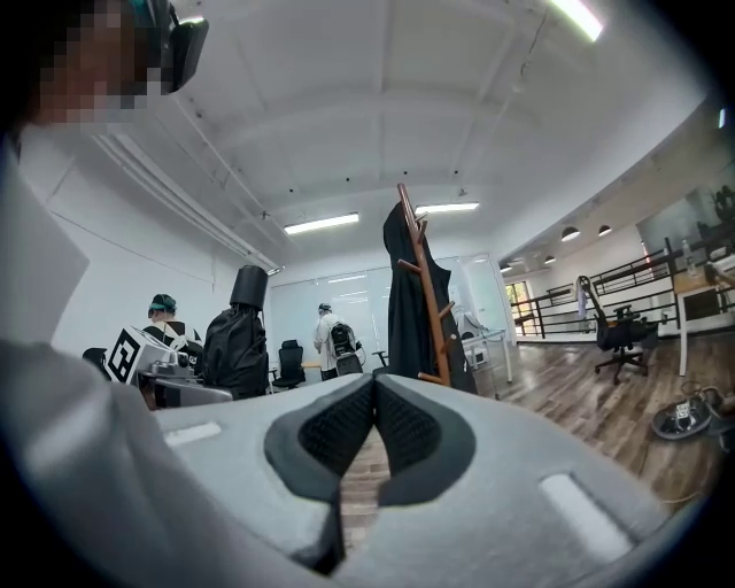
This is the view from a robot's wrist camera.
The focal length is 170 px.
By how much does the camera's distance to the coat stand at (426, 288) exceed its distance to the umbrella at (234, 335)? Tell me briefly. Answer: Looks like 0.44 m.
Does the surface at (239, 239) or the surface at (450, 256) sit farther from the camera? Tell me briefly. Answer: The surface at (450, 256), it's more distant.
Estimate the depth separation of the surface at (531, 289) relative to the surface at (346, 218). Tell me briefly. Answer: Estimated 0.92 m.
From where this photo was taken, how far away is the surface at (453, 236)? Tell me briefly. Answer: Close to 3.98 m.
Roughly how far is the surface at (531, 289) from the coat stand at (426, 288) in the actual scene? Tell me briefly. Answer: Roughly 5.03 m in a straight line.
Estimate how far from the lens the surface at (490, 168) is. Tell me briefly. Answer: Estimated at 2.73 m.
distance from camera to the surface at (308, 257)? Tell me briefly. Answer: The depth is 3.90 m.
